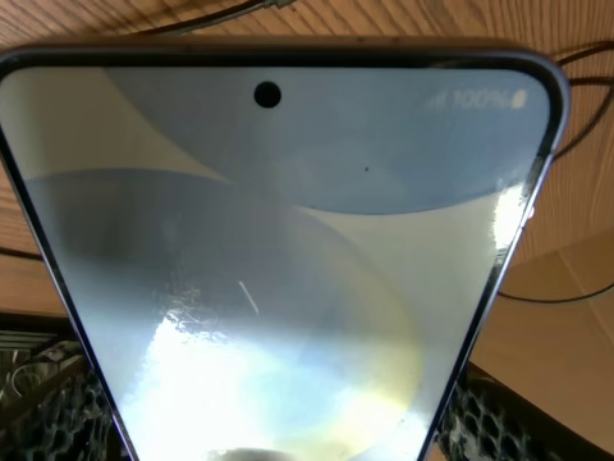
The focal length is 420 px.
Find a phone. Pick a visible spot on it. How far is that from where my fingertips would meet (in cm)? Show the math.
Where the fingertips would meet: at (279, 378), depth ~ 9.5 cm
Phone: at (275, 186), depth ~ 6.1 cm
Forward = object depth - fingertip depth = 6.1 - 9.5 = -3.4 cm
Right of the fingertips ~ 0.0 cm
Down from the fingertips ~ -4.0 cm
Straight-line distance = sqrt(forward**2 + right**2 + down**2) = sqrt((-3.4)**2 + 0.0**2 + (-4.0)**2) = 5.2 cm
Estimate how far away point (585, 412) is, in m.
0.710
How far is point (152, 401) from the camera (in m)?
0.089
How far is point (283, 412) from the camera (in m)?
0.089
